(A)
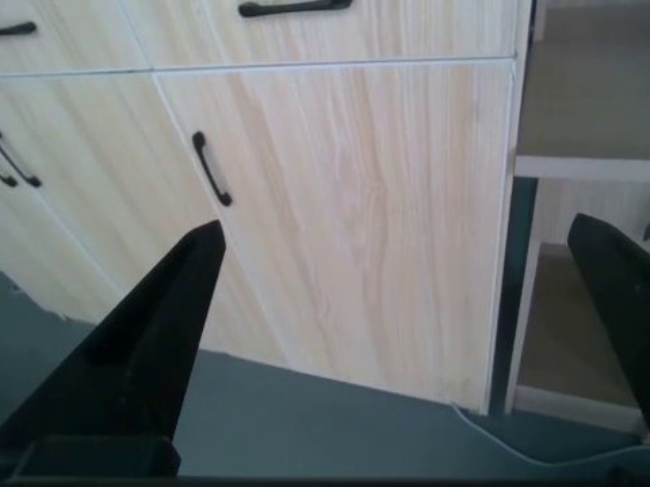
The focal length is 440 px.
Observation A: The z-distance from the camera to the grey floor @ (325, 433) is 95.2cm.
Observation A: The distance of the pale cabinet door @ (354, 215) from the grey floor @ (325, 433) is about 56.5cm.
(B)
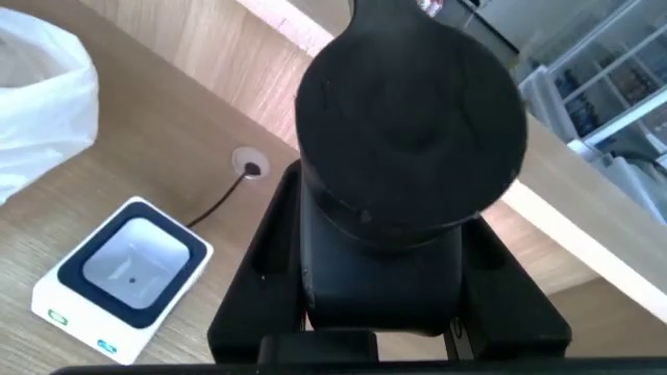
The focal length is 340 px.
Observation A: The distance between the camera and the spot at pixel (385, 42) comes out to 43.6cm.
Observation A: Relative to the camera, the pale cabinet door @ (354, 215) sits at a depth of 60.7cm.
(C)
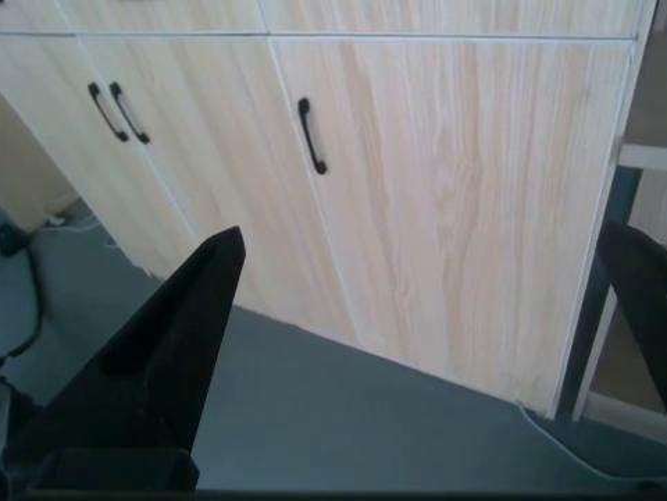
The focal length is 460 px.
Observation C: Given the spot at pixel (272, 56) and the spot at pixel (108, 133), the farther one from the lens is the spot at pixel (108, 133).
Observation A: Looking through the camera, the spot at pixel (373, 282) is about 69.0cm away.
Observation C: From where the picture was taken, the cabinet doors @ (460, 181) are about 58.9cm away.
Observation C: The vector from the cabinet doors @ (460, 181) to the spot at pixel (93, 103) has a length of 70.7cm.
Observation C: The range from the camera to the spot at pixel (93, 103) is 89.8cm.
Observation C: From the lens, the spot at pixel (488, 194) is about 58.2cm away.
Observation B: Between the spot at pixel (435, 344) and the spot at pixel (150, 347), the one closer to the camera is the spot at pixel (150, 347).
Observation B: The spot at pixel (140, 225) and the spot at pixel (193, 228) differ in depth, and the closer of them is the spot at pixel (140, 225).
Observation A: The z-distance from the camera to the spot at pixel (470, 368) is 77.3cm.
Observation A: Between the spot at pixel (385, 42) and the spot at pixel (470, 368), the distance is 57.3cm.
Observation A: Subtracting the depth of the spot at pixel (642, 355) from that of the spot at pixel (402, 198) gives 46.9cm.
